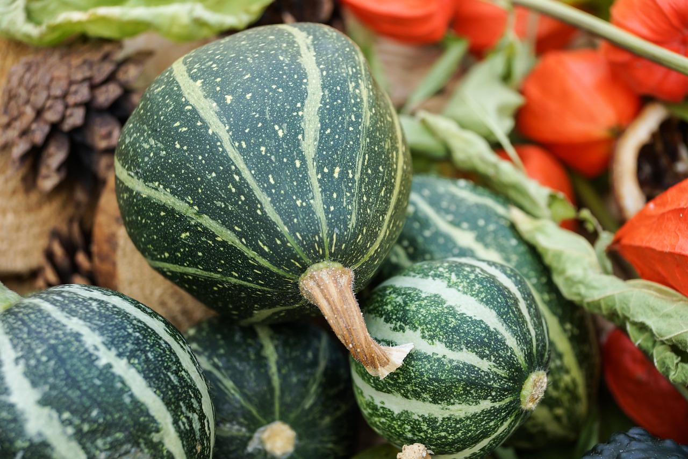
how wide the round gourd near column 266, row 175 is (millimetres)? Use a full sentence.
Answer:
The real-world width of the round gourd near column 266, row 175 is close to 89 millimeters.
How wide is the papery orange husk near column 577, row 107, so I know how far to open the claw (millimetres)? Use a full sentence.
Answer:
The physical width of the papery orange husk near column 577, row 107 comes out to 39 millimeters.
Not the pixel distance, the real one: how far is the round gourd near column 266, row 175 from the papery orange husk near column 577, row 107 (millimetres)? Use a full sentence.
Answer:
The Euclidean distance from the round gourd near column 266, row 175 to the papery orange husk near column 577, row 107 measures 130 millimeters.
